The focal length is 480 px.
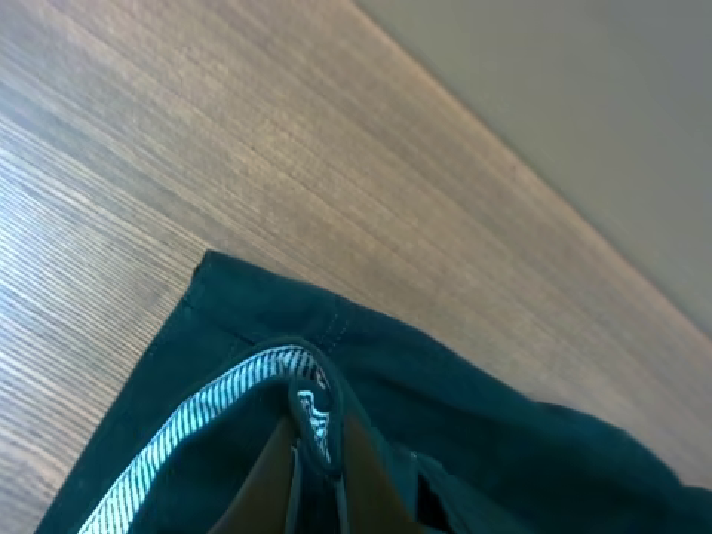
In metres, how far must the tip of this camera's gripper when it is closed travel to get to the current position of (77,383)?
0.154

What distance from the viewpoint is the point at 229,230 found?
26.1 cm

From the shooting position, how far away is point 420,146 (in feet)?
1.214

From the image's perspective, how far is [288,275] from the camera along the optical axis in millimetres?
272

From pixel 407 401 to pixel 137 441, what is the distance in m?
0.152

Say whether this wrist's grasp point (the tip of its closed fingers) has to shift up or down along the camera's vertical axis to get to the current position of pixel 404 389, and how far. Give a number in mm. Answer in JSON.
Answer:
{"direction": "down", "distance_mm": 39}

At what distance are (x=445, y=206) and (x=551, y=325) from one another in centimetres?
12.4

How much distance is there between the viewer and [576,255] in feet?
1.408

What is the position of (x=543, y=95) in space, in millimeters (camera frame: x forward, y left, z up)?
(379, -144, 132)

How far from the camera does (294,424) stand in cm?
8.5

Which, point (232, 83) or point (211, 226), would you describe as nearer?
point (211, 226)

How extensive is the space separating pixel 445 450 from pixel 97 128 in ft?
0.882

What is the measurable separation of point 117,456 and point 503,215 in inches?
12.55

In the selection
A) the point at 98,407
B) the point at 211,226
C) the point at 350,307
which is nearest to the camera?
the point at 98,407

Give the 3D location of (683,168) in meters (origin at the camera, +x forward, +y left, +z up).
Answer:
(0.382, -0.249, 0.075)

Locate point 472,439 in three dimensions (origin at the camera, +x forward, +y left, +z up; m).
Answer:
(0.304, -0.072, -0.108)

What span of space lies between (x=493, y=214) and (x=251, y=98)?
205mm

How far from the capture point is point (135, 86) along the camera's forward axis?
10.22 inches

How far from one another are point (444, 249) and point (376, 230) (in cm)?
5.7

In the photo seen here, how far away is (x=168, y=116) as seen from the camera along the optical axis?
0.264 m

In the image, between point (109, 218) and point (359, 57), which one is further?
point (359, 57)

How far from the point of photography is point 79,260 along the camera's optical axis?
215mm

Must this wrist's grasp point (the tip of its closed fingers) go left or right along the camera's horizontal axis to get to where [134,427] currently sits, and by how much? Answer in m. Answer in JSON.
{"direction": "left", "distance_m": 0.089}

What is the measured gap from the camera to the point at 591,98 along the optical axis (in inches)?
14.44

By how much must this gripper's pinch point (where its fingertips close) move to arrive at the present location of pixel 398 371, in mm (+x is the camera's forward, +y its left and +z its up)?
(192, -32, -28)

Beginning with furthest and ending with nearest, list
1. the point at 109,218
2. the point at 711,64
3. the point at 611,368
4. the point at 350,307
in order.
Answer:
the point at 611,368 → the point at 711,64 → the point at 350,307 → the point at 109,218

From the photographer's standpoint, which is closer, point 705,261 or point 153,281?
point 153,281
